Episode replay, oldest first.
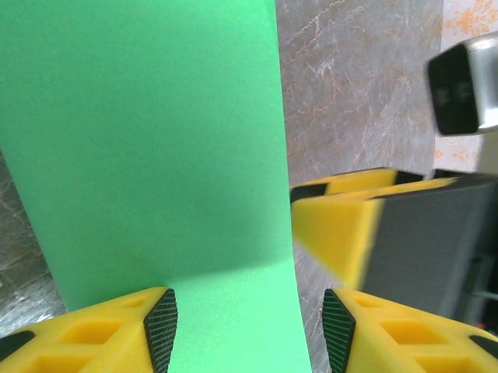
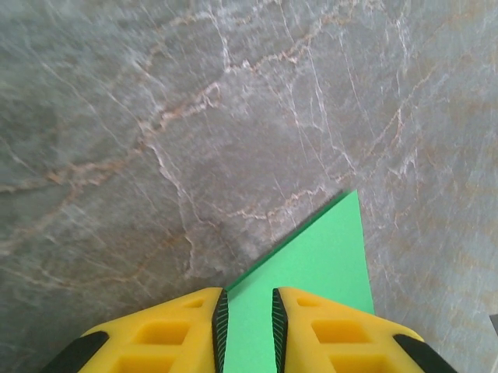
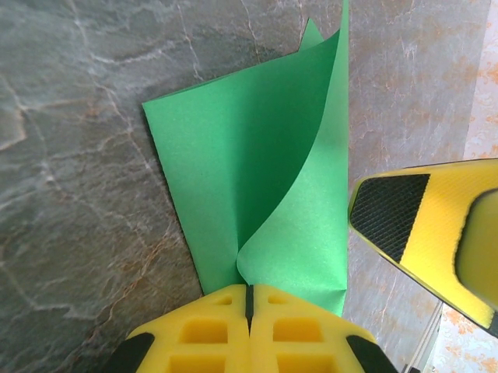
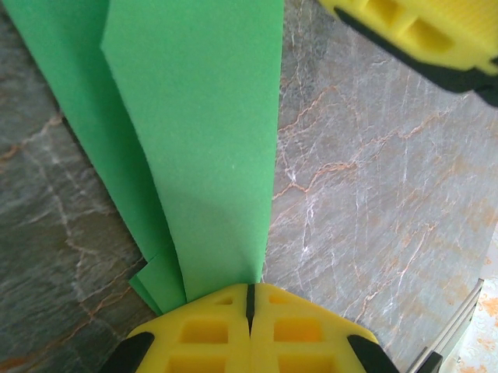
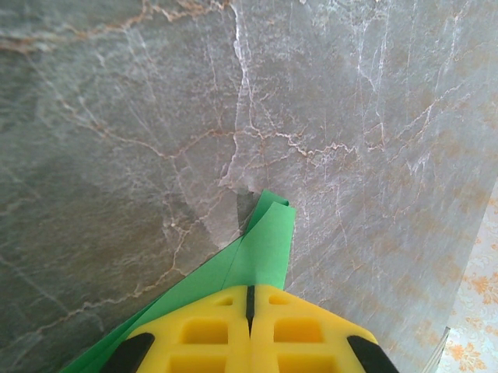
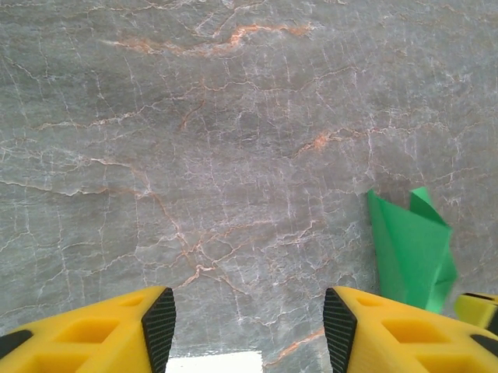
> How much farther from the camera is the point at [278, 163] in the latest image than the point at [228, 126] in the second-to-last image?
18.3 cm
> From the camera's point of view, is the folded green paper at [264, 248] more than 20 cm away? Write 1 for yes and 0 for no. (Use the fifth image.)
0
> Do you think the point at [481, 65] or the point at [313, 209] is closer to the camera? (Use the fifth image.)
The point at [313, 209]
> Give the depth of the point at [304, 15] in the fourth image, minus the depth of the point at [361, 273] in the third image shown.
-10.5 cm
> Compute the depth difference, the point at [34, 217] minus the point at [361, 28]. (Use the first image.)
-16.9 cm
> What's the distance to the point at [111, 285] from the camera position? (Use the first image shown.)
8.8 cm
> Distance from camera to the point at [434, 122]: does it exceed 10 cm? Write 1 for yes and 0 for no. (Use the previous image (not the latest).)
1
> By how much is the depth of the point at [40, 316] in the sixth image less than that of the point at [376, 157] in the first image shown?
12.9 cm
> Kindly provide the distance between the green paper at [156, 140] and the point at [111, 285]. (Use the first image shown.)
4.4 cm
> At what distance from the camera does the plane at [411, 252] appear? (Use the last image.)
26.5 cm
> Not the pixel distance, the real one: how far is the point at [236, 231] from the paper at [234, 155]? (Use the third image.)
2.1 cm
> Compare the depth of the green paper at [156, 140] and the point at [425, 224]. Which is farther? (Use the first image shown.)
The point at [425, 224]
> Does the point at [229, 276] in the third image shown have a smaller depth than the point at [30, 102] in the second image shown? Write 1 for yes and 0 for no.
0
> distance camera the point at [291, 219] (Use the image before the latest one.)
9.6 cm
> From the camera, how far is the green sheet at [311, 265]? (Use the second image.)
12.3 cm
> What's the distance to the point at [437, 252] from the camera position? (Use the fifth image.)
28.5 cm
